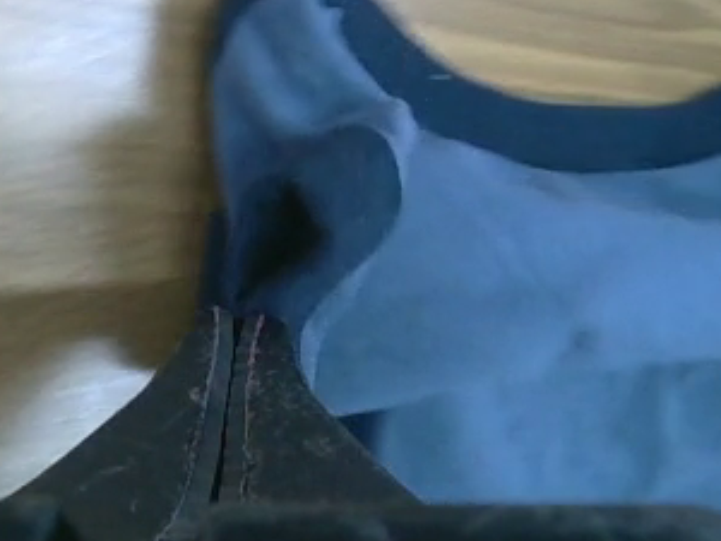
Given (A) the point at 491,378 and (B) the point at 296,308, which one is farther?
(A) the point at 491,378

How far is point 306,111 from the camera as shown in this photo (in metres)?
0.16

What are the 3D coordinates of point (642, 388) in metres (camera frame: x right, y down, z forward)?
(0.071, 0.030, 0.246)

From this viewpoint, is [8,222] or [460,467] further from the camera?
[460,467]

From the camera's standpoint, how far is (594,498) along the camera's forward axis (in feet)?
0.80

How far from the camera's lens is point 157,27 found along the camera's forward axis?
0.15m

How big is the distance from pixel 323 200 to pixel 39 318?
5.0 centimetres

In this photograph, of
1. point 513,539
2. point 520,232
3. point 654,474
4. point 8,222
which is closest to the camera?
point 513,539

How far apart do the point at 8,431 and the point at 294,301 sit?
52mm

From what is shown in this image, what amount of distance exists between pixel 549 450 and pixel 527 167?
0.225 feet

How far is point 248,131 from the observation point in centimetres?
15.7

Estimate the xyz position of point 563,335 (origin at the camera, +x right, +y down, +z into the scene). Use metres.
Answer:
(0.045, 0.014, 0.217)

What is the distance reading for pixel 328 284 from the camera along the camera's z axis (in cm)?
15.3

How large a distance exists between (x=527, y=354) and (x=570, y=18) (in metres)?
0.07

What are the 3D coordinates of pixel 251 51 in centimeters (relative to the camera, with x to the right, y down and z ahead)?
(-1.9, -3.7, 15.8)

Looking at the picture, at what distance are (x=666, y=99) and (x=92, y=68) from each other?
15.0cm

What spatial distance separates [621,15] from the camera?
0.22m

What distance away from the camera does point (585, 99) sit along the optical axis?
21.9 centimetres

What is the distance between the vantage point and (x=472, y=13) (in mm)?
193

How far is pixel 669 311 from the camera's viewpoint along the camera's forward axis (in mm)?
239

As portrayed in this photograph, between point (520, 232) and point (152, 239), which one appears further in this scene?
point (520, 232)

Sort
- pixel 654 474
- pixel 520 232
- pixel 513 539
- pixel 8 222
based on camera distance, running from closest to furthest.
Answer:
1. pixel 513 539
2. pixel 8 222
3. pixel 520 232
4. pixel 654 474

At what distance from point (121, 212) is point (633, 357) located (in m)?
0.14
